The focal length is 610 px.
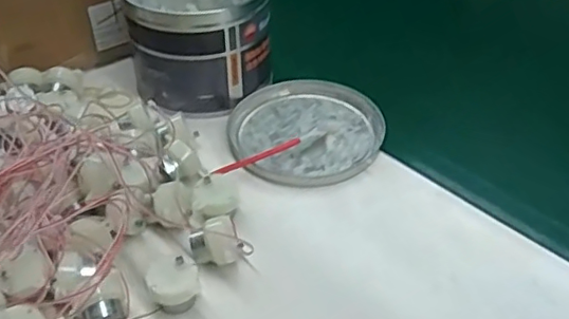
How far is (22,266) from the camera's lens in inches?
14.80

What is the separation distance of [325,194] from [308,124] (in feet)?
0.299

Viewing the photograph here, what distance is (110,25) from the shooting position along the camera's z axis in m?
0.582

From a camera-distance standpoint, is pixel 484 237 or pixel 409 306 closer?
pixel 409 306

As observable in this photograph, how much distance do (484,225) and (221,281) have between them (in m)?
0.191

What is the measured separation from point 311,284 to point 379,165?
0.126 m

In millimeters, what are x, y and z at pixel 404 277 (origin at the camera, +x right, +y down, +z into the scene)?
(80, 79, 405)

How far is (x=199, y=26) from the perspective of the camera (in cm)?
48.4

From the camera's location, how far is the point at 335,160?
0.493 metres

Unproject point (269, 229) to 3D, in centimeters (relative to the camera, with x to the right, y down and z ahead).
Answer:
(-1.1, 5.1, 43.7)

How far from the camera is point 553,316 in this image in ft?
1.251

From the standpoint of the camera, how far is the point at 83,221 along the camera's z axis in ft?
1.321

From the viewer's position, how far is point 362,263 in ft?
1.355

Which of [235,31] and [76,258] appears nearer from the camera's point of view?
[76,258]

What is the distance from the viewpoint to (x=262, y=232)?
0.435m

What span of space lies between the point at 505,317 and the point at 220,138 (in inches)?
10.26

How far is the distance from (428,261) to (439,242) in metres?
0.019

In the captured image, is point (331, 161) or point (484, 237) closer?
point (484, 237)

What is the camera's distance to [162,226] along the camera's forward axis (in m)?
0.433

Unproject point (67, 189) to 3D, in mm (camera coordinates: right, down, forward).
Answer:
(-146, 20, 407)

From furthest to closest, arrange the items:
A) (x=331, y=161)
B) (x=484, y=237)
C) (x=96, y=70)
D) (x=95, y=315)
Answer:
(x=96, y=70)
(x=331, y=161)
(x=484, y=237)
(x=95, y=315)

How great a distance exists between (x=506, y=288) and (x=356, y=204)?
4.62 inches

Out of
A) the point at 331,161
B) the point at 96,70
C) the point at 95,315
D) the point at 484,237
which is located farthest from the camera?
the point at 96,70
